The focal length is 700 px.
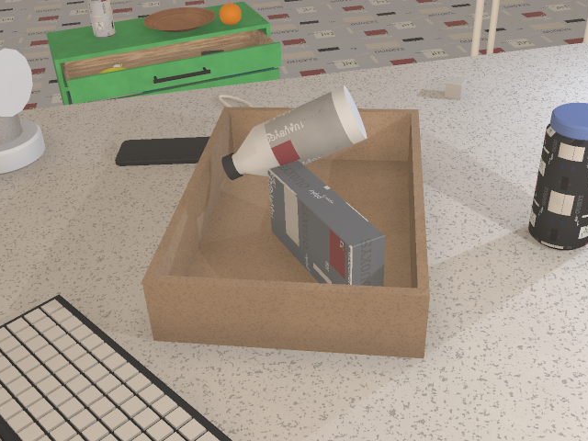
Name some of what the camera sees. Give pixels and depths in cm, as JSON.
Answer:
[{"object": "phone", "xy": [161, 151], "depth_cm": 99.9}, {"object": "jar", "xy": [572, 175], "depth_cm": 72.7}, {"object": "box", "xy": [323, 229], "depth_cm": 69.4}, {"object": "bottle", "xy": [299, 135], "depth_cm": 78.0}]

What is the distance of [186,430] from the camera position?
571mm

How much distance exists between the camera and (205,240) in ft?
2.69

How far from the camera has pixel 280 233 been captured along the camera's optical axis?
804 mm

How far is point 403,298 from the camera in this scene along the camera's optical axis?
0.62 meters

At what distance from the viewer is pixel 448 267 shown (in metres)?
0.77

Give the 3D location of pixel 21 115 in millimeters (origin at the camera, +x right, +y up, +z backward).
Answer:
(-448, 173, -1140)

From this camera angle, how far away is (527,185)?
0.90 metres

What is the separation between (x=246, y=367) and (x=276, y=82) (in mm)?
674

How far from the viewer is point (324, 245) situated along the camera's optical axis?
0.70m

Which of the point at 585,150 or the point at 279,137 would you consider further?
the point at 279,137

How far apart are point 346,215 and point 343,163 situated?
0.27 m

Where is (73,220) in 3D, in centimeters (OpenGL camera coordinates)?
(-27.7, 0.1, -87.2)

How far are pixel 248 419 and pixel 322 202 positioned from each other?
0.765 ft

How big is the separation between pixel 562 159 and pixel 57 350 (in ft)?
1.76

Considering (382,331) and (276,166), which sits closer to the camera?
(382,331)

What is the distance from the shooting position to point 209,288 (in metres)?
0.64
